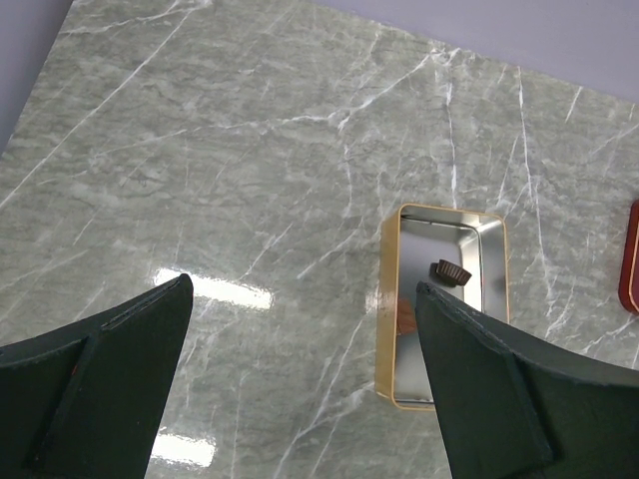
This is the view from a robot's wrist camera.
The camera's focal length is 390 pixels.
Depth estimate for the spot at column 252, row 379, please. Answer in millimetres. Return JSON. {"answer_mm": 369}
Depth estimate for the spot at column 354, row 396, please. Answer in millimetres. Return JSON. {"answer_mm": 381}
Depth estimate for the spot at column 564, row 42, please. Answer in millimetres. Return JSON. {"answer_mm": 467}
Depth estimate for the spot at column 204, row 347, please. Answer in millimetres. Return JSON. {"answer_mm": 368}
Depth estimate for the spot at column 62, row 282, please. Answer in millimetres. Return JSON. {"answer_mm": 361}
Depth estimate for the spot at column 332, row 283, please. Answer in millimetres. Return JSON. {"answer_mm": 402}
